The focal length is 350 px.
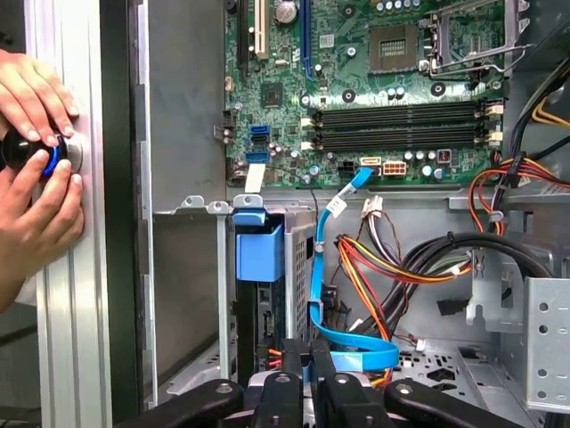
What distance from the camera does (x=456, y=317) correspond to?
0.317 meters

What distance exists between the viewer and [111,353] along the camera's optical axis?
0.204 metres

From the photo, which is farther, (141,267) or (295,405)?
(141,267)

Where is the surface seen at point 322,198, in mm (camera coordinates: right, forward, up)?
(36, 335, 19)

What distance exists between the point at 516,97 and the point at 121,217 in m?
0.316

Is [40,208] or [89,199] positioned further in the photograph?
[89,199]

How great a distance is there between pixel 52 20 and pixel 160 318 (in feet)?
1.311

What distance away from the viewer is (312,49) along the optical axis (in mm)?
323

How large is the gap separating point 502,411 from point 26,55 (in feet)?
1.832

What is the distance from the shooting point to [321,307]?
0.843ft

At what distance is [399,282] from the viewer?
27.1cm

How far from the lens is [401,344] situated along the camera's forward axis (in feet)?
1.066

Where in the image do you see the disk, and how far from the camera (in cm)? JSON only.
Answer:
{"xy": [257, 308], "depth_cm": 20.2}

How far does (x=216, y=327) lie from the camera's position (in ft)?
1.081

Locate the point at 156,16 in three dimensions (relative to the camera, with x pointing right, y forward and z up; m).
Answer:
(-0.092, 0.248, 0.144)

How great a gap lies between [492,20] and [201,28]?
244mm

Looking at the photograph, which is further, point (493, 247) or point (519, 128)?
point (519, 128)

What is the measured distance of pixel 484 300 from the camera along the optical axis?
25.6 centimetres
